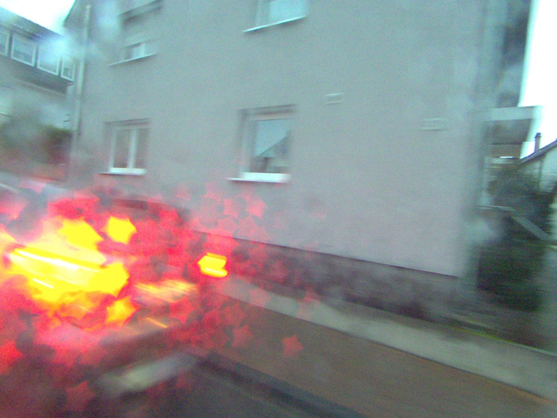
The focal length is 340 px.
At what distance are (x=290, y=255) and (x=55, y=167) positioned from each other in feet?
26.2

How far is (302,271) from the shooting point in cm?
479

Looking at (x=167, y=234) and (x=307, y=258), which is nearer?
(x=167, y=234)

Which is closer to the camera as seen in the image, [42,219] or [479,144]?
[42,219]

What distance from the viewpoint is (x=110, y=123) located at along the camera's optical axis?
9.04 metres

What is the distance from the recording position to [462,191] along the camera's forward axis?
450cm

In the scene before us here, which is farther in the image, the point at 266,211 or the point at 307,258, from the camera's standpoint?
the point at 266,211

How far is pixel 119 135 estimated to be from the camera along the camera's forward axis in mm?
9478

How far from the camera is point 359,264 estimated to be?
196 inches

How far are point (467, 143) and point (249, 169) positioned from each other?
147 inches

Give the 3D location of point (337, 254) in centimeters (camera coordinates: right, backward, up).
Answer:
(90, -532, -68)

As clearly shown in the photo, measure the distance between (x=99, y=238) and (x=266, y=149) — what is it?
4.37 meters

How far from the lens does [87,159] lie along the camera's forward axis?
9.39 meters

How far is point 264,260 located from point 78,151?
7427mm

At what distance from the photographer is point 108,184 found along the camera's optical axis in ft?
28.7

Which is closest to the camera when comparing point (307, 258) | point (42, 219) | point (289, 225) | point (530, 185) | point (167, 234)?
point (42, 219)

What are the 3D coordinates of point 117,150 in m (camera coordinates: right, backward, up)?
(-4.42, -9.36, 1.54)

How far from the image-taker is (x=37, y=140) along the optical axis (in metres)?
9.04

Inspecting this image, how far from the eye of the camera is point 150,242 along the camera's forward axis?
2.85 m

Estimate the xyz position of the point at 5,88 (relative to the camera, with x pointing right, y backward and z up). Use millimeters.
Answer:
(-13901, -17299, 5879)

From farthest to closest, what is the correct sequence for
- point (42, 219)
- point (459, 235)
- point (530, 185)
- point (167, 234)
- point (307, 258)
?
1. point (530, 185)
2. point (307, 258)
3. point (459, 235)
4. point (167, 234)
5. point (42, 219)

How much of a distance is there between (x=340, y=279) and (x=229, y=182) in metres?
3.01

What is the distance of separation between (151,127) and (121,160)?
78.9 inches
